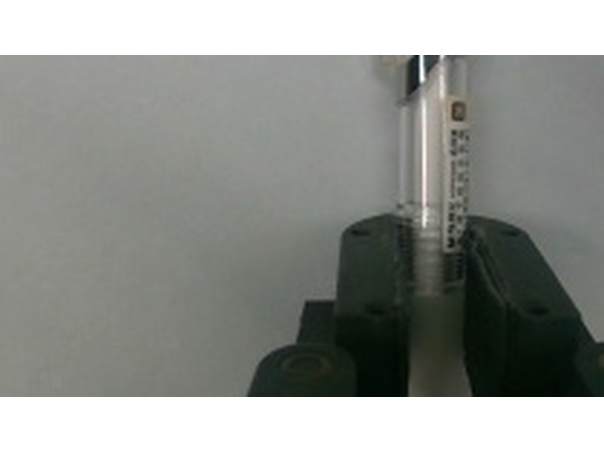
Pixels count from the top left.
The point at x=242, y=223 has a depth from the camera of 12 centimeters.
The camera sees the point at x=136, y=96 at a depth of 12 centimeters.
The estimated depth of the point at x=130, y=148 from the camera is 12 centimeters.
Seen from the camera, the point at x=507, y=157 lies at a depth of 11 centimeters.
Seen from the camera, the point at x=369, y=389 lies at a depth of 8 centimeters.
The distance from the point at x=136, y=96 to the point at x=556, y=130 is 8 centimeters.
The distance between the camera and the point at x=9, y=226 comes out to 13 centimeters.
